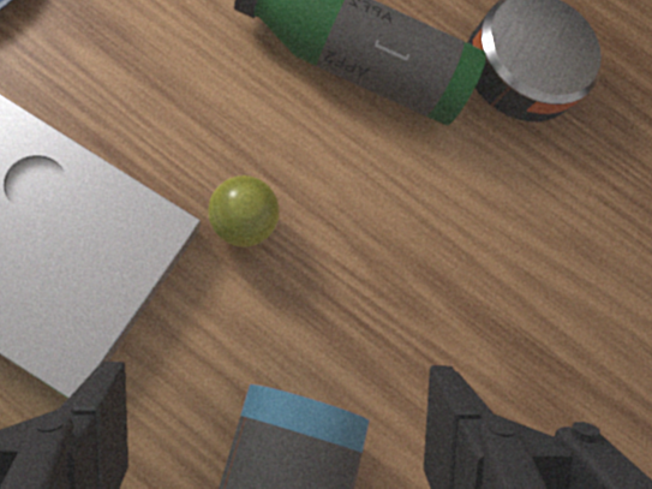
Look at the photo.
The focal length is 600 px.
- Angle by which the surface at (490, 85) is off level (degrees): 90
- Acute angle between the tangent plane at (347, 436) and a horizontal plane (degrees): 33
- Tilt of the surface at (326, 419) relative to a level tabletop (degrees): 7
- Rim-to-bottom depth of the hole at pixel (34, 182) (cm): 0.5
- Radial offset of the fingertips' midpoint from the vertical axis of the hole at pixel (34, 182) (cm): 15.9
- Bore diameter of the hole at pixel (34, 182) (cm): 3.2
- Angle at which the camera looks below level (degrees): 70
